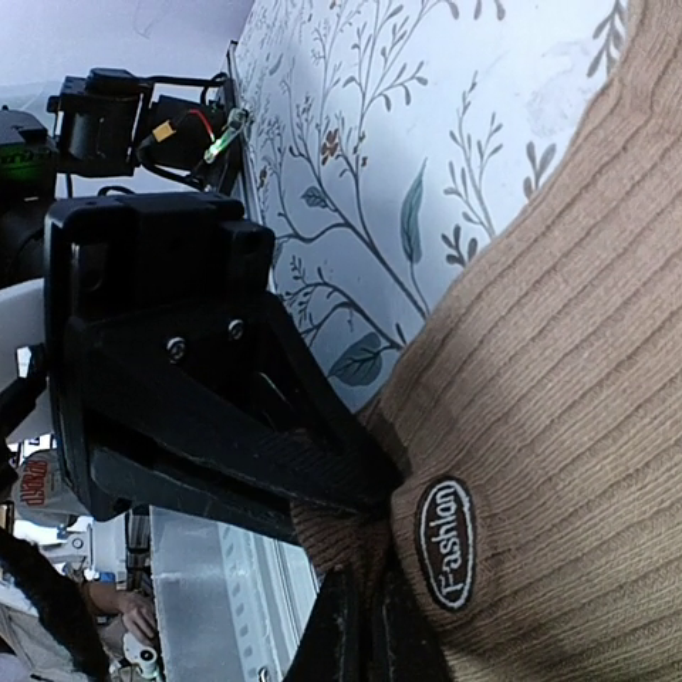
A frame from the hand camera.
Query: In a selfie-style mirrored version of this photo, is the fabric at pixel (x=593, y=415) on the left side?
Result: yes
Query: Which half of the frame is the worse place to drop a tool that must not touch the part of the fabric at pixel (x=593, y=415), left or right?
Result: right
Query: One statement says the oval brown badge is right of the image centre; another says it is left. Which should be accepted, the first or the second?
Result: the first
